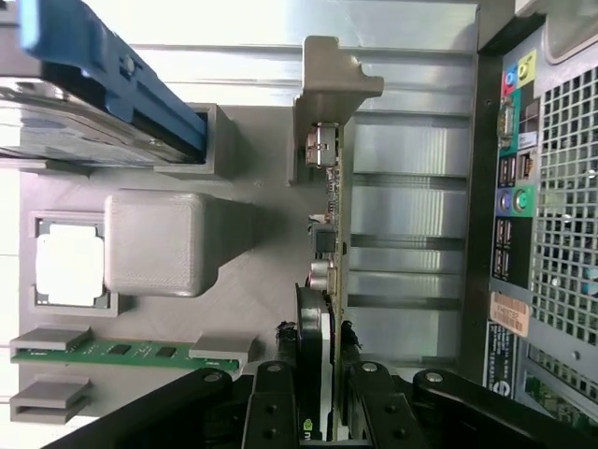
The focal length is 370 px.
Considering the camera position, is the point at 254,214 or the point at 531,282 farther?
the point at 254,214

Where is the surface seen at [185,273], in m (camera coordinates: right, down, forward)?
(-0.030, 0.012, 0.097)

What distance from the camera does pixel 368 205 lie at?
0.786 ft

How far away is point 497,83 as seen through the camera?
0.702 feet

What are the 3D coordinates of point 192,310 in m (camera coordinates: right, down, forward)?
(-0.069, 0.053, 0.240)

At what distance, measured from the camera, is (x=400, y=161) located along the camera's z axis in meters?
0.237

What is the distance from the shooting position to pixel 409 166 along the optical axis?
237mm

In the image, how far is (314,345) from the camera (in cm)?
12.7

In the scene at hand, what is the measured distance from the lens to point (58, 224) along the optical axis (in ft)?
0.743

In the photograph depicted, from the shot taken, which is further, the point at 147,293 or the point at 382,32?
the point at 382,32

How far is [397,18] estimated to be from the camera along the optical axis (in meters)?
0.233

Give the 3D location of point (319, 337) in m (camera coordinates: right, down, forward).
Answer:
(0.007, 0.038, 0.128)

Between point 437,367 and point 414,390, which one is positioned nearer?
point 414,390

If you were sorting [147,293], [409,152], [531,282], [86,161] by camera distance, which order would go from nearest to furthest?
[147,293], [531,282], [86,161], [409,152]

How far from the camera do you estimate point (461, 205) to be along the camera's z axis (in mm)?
237

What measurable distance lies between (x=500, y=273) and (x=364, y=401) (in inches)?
6.26

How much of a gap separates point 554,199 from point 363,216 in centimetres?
10.5

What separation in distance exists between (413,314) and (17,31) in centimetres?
23.4

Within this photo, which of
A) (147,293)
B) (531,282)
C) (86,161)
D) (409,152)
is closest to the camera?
(147,293)

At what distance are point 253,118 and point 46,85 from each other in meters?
0.155

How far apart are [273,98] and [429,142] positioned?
0.105 metres

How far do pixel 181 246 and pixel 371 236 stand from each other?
0.537ft

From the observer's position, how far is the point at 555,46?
0.172 meters
